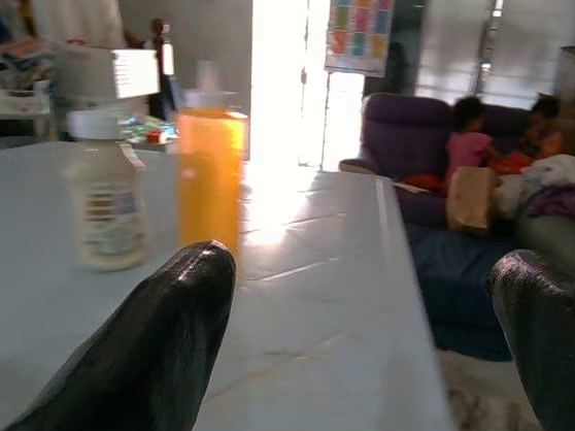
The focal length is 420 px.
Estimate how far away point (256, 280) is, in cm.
37.7
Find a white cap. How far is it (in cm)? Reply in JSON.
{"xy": [88, 124], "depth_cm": 32.4}
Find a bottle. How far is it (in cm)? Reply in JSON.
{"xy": [104, 172], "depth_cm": 33.7}
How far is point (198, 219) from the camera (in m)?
0.329
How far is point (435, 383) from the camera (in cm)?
26.7
